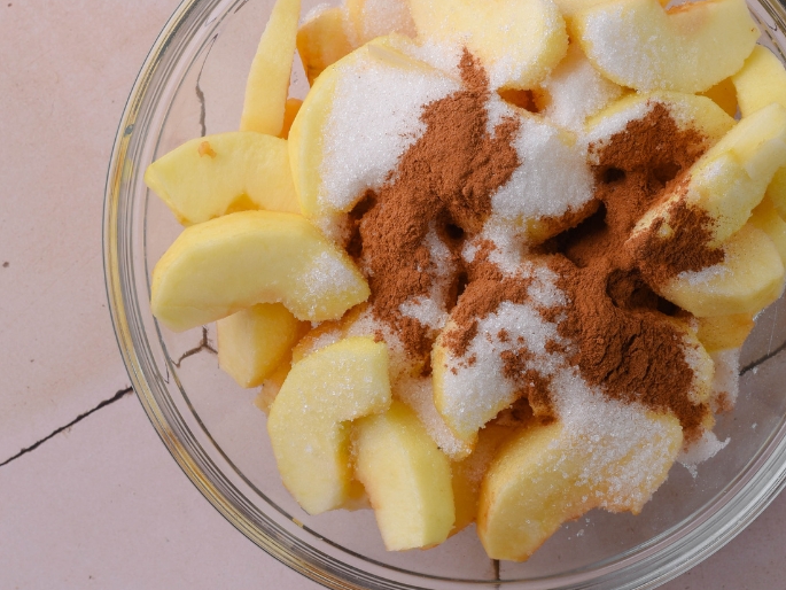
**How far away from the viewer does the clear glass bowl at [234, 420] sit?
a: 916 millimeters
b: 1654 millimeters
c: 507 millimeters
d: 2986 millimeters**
c

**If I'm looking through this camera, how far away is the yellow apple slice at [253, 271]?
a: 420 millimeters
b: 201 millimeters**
a

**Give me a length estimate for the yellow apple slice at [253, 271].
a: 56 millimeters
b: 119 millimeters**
a

